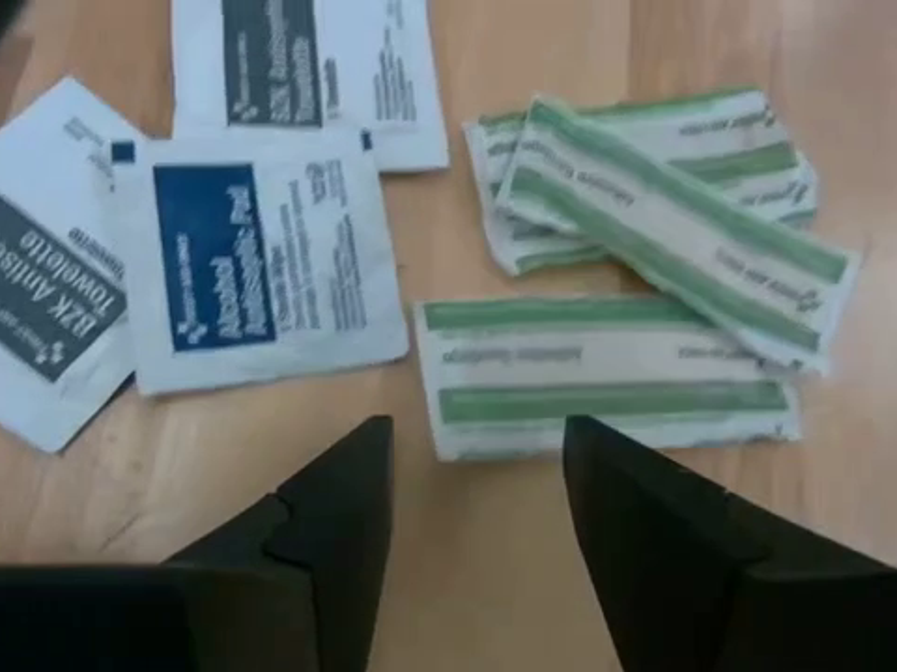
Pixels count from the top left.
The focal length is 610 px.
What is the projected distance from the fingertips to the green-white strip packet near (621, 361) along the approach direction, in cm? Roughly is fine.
approximately 2 centimeters
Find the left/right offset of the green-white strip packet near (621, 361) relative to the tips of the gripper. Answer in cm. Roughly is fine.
3 centimeters right
